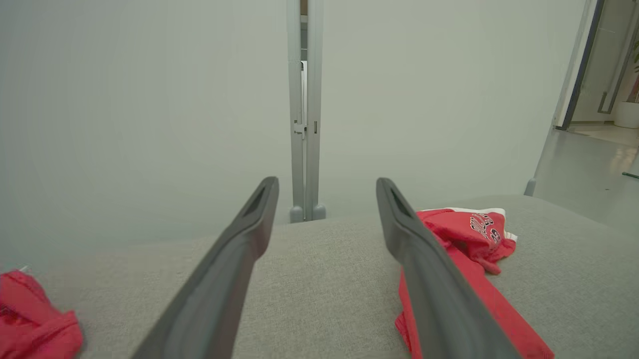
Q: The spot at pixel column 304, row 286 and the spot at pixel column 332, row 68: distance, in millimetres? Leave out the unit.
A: 533
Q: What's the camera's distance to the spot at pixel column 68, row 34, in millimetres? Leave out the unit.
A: 472
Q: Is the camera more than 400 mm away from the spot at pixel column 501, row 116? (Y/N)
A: Y
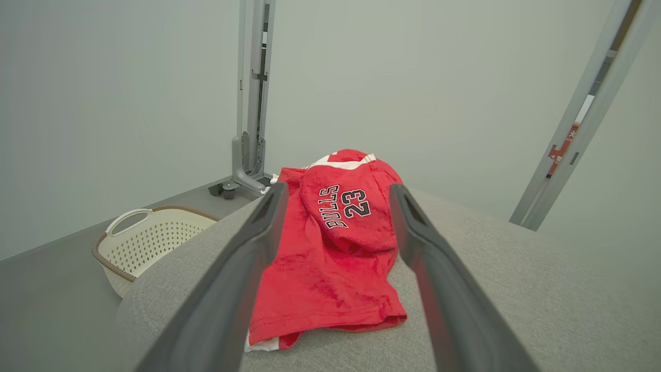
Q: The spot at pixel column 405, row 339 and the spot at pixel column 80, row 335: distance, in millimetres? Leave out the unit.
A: 676
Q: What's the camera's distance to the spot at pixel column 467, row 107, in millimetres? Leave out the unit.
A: 733
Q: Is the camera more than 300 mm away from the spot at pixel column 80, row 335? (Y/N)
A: Y
